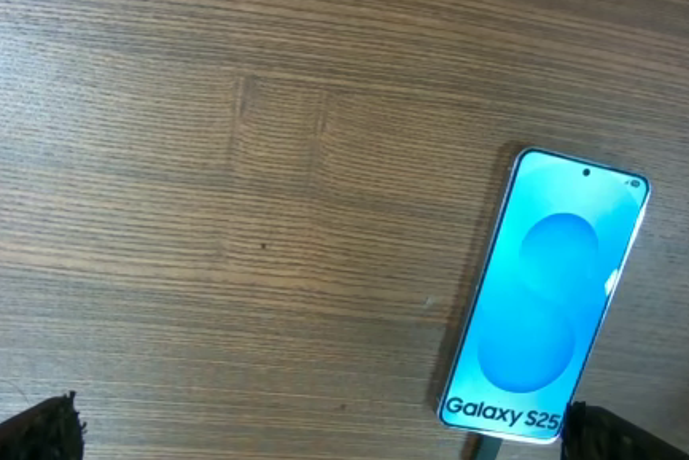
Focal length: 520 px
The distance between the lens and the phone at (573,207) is 24 cm.
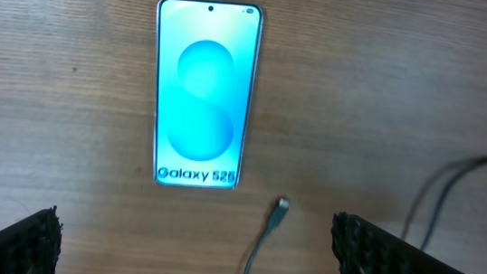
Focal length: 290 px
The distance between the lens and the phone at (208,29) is 20 cm.
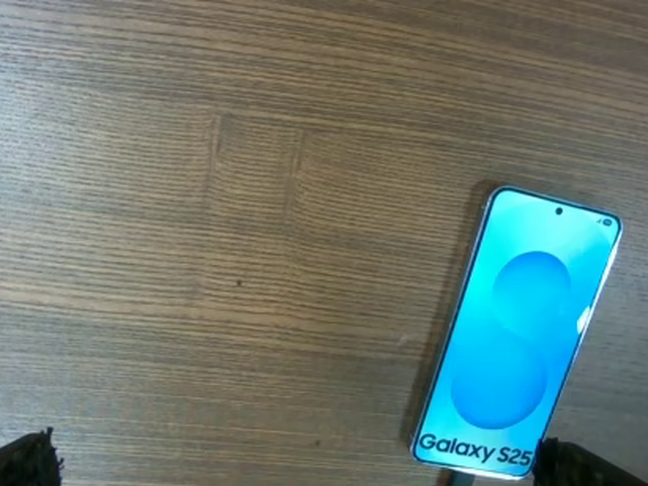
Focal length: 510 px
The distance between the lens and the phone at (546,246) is 24 cm.
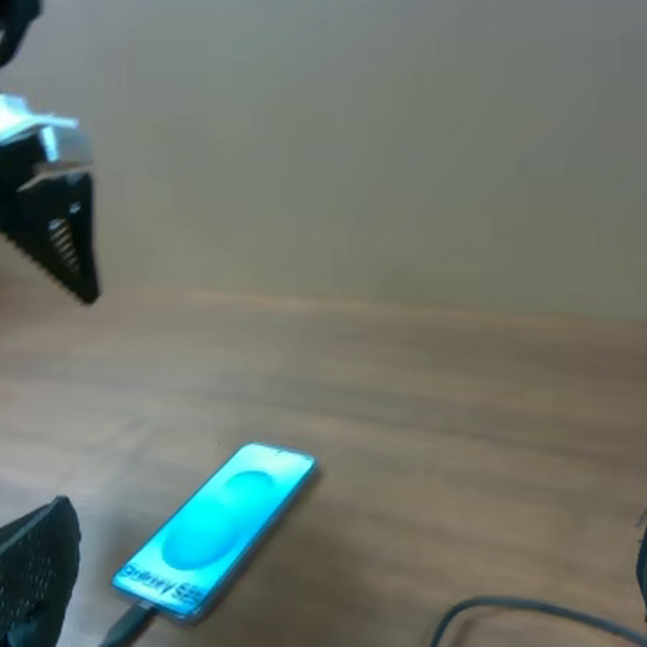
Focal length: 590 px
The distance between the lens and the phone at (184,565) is 36 cm.
